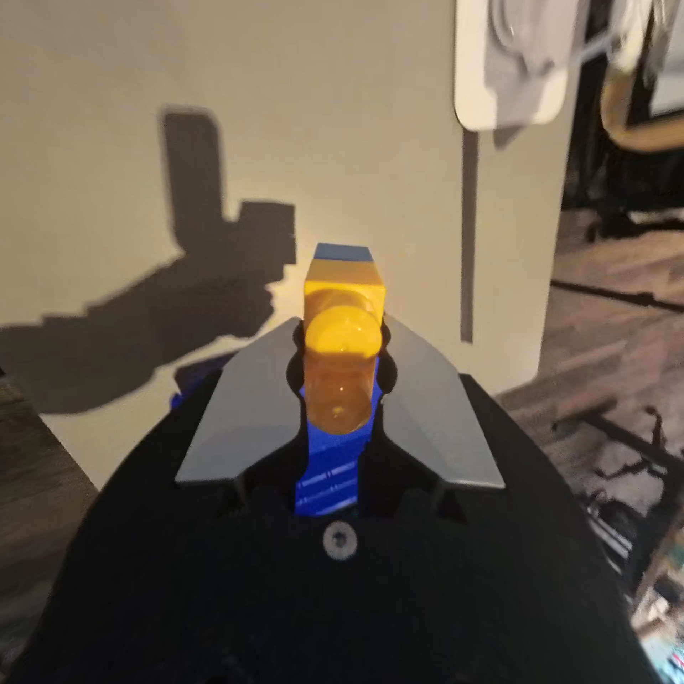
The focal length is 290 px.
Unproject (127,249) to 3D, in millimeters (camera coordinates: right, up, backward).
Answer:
(-226, 97, -302)

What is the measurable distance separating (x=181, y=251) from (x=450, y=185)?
346mm

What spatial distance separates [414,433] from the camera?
7.3cm

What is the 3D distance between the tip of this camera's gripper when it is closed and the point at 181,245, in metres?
0.265

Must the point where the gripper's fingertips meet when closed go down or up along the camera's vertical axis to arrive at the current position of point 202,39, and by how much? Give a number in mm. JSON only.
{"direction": "up", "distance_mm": 267}

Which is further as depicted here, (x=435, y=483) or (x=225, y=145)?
(x=225, y=145)

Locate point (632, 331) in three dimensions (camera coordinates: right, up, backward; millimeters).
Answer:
(1882, 70, -1857)

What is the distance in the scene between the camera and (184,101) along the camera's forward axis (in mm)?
273

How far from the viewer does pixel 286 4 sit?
0.886 feet

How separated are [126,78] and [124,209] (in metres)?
0.110

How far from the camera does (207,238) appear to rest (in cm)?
32.0

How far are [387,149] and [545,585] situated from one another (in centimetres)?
40.1

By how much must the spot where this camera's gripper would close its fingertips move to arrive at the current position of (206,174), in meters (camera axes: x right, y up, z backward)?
(-0.141, 0.165, -0.155)

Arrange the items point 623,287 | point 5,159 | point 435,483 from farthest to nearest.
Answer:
point 623,287
point 5,159
point 435,483

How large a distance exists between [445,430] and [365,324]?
0.130ft

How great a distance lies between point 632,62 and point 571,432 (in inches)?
97.44

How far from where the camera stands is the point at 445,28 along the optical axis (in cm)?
31.6

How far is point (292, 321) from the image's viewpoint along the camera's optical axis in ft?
0.394

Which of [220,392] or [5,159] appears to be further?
[5,159]

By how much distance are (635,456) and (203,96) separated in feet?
12.211

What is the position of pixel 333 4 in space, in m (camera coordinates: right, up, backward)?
(-0.008, 0.330, -0.280)

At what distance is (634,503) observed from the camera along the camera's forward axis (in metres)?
2.905

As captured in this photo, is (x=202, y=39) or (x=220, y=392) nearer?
(x=220, y=392)

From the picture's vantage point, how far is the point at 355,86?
0.310 meters

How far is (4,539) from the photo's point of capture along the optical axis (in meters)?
1.105

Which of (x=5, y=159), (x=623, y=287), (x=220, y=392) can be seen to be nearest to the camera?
(x=220, y=392)

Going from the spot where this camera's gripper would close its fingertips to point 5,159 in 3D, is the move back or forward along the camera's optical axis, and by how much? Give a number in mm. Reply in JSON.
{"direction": "forward", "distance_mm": 108}
